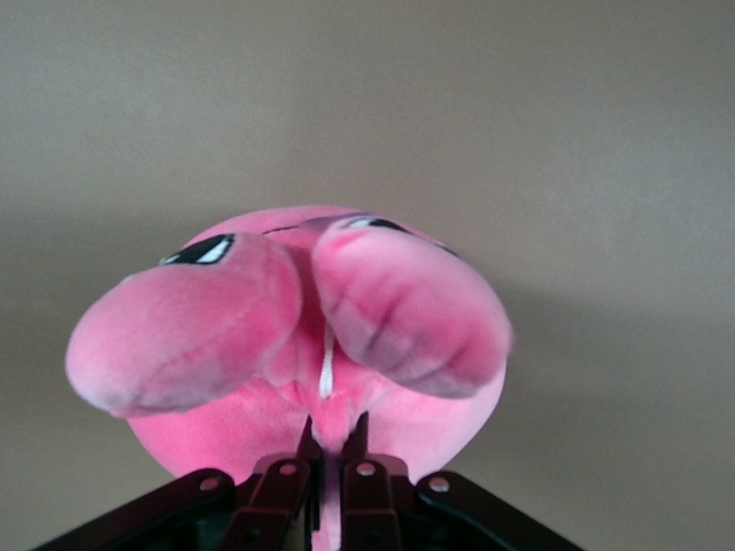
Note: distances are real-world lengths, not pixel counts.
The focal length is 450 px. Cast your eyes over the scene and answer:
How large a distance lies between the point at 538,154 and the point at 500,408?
16.7 centimetres

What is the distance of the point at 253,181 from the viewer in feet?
0.89

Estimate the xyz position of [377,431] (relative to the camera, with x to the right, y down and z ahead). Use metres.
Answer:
(0.002, 0.054, 0.155)

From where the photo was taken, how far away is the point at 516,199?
0.28 metres

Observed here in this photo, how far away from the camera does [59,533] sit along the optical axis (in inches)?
12.07

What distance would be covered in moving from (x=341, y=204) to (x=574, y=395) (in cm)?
20.1

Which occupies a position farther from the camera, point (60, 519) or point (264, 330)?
point (60, 519)

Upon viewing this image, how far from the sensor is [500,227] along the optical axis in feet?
0.91

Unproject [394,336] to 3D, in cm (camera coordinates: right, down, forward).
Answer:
(0.6, 1.5, 11.4)

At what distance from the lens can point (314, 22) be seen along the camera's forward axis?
0.26 m

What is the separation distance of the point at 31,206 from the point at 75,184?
0.03 metres

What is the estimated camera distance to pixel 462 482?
0.11 meters

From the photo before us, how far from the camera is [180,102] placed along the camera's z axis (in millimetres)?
261

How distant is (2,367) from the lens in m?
0.29

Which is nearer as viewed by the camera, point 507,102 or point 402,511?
point 402,511

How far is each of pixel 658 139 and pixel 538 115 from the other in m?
0.08

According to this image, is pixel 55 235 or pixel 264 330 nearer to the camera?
pixel 264 330

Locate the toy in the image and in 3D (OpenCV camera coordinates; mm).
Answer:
(288, 333), at (-24, 16, 128)
